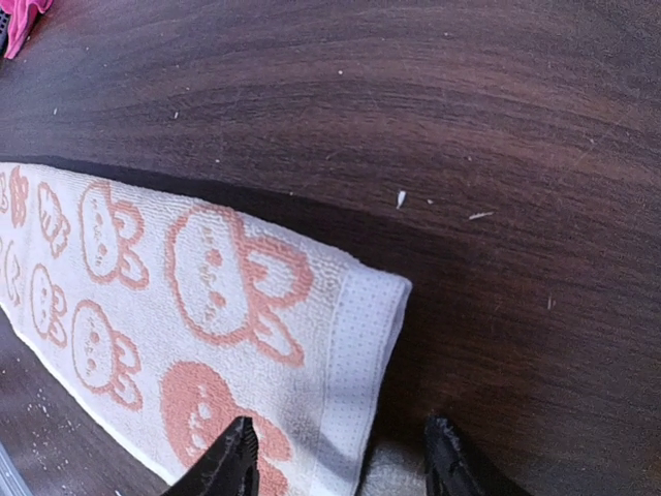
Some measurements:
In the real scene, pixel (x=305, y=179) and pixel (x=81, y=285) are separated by 136 mm, point to point.
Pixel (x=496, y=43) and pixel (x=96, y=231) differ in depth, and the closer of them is pixel (x=496, y=43).
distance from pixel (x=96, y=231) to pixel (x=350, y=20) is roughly 145 mm
